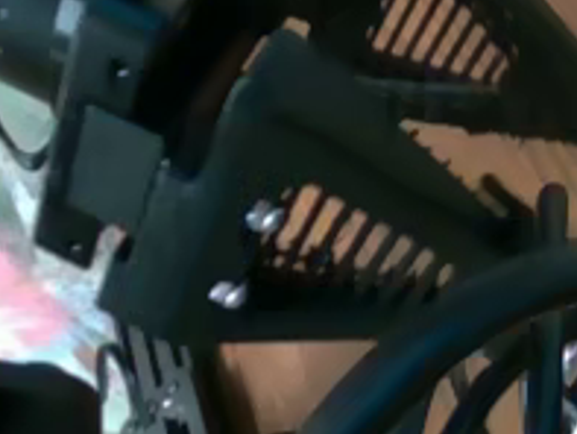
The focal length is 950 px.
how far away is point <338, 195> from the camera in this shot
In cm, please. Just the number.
16.5
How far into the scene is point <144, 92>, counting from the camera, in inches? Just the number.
6.4
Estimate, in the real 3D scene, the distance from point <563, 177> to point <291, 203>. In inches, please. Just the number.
11.8
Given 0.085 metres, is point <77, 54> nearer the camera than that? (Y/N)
N.
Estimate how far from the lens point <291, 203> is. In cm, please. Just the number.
16.7
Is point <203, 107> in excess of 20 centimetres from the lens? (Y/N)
N.
